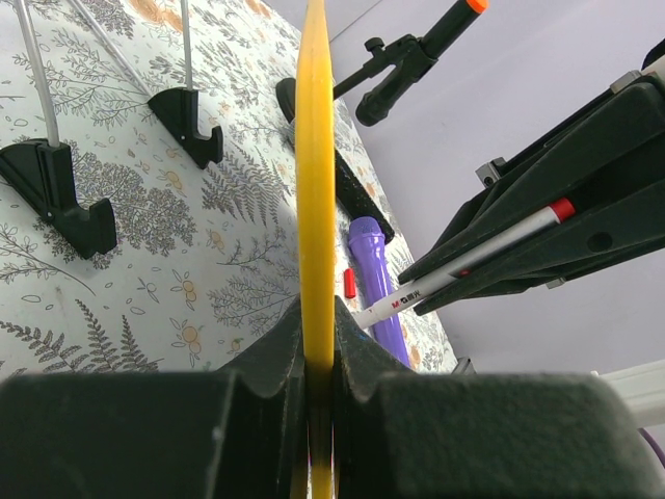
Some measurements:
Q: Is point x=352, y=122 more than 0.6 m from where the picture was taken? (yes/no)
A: yes
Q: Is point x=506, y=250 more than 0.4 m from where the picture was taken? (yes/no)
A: no
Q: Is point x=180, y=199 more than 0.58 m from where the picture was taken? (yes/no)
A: no
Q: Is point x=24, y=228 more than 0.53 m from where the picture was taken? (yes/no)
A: no
